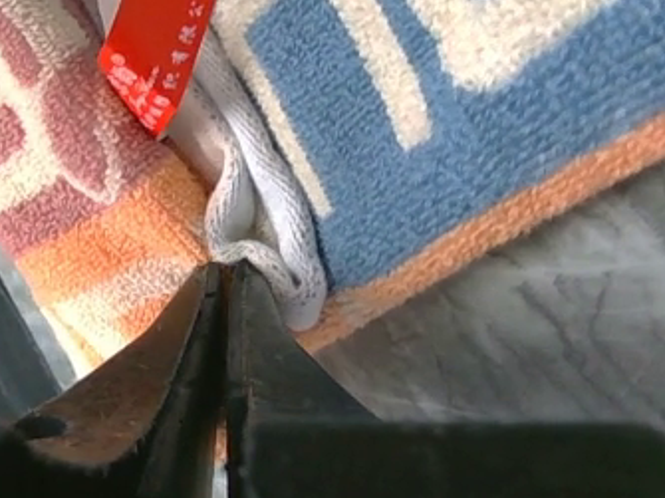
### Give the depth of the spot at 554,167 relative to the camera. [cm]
Approximately 9.9 cm.

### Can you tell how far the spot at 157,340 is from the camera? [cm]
Approximately 10.3 cm.

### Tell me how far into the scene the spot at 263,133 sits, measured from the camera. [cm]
Estimated at 13.2 cm.

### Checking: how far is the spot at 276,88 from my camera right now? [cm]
It's 12.5 cm away.

